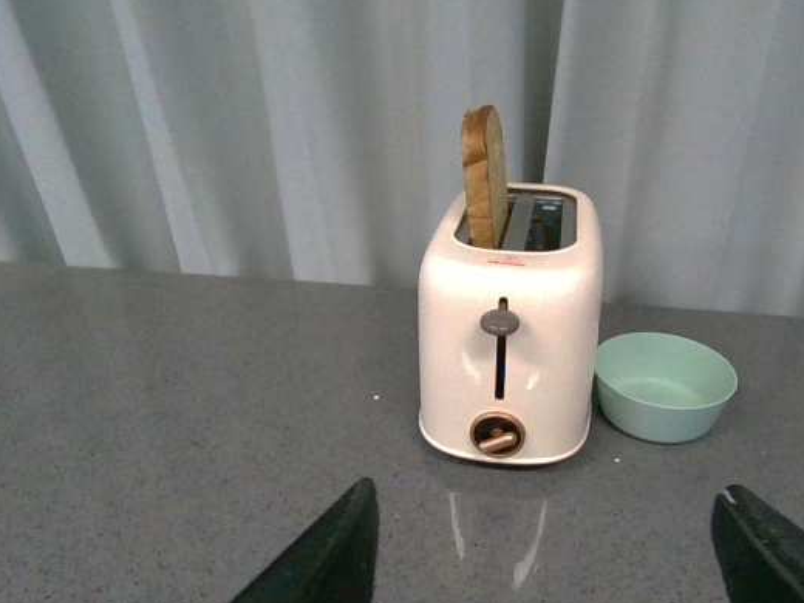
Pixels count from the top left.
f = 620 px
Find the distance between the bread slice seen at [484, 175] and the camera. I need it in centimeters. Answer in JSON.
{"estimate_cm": 41.2}
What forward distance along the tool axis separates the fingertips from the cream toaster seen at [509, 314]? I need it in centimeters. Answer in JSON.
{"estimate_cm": 25.5}
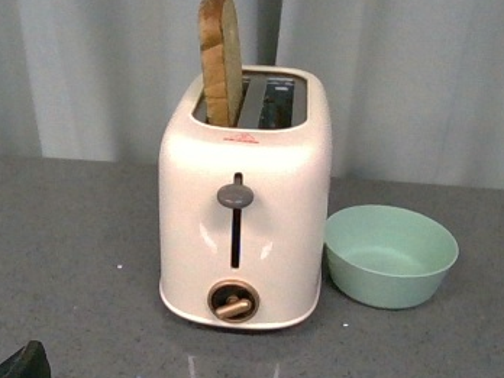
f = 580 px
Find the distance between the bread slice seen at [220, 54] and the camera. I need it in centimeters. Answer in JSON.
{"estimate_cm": 41.2}
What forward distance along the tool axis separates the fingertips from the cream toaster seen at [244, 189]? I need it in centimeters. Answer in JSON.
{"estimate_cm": 26.4}
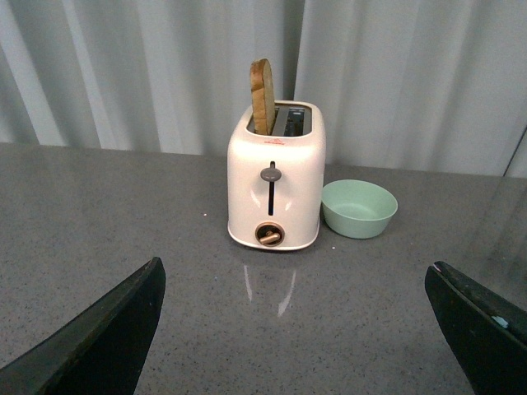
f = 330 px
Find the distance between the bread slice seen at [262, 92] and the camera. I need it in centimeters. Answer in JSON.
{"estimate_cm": 41.1}
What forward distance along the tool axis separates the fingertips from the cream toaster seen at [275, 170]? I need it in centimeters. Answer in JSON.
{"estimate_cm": 26.4}
